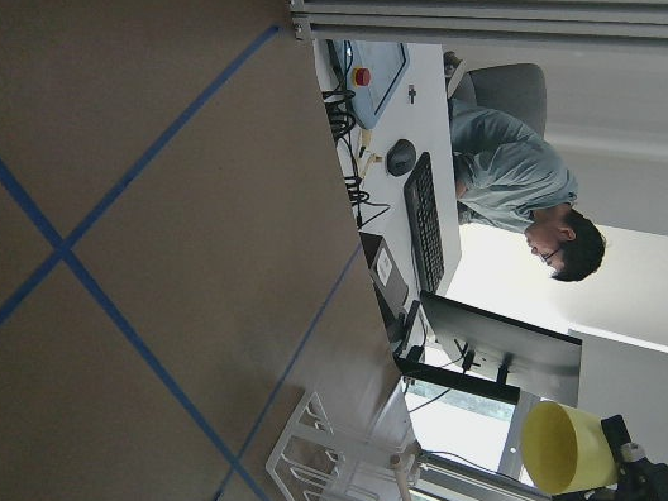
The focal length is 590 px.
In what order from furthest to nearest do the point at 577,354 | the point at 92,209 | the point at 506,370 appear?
the point at 506,370, the point at 577,354, the point at 92,209

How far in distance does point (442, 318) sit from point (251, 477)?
57.6 centimetres

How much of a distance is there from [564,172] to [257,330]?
1428mm

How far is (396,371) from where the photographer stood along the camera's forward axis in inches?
48.36

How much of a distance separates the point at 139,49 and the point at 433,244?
3.888 feet

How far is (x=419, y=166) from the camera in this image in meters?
1.408

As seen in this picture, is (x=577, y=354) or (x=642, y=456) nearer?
(x=642, y=456)

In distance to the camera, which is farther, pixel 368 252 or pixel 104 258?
pixel 368 252

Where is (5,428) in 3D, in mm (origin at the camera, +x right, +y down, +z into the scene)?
(-249, 135, 450)

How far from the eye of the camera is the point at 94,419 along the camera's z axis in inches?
20.75

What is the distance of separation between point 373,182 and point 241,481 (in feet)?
2.180

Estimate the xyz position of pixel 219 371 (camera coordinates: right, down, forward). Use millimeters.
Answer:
(-132, 140, 681)

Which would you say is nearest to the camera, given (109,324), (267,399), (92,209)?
(92,209)

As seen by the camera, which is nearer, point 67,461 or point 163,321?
point 67,461

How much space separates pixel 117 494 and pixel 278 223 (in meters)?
0.345

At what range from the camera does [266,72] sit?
65.5 centimetres

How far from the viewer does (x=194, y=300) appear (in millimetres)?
620

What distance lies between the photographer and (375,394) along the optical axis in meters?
1.150

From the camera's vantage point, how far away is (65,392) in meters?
0.494

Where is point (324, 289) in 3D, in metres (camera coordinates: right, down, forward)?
(-0.014, 0.058, 0.881)

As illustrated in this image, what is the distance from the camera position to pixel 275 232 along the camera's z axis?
2.406ft

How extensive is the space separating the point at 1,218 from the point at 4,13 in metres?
0.137

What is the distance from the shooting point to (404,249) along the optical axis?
4.749 ft
